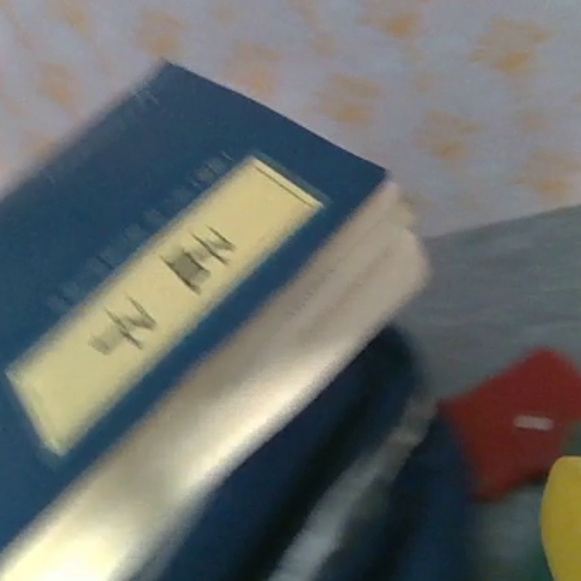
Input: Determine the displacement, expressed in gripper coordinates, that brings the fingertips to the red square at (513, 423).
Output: 17.7 centimeters to the right; 21.9 centimeters down; 26.0 centimeters forward
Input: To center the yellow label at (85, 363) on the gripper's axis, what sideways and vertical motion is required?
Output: 3.9 centimeters to the left; 3.6 centimeters down
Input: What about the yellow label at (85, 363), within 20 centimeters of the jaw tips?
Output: yes
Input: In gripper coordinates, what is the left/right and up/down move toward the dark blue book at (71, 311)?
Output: 4.6 centimeters to the left; 3.1 centimeters down
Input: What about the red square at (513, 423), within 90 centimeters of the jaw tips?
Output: yes
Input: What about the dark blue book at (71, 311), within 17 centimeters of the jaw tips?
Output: yes
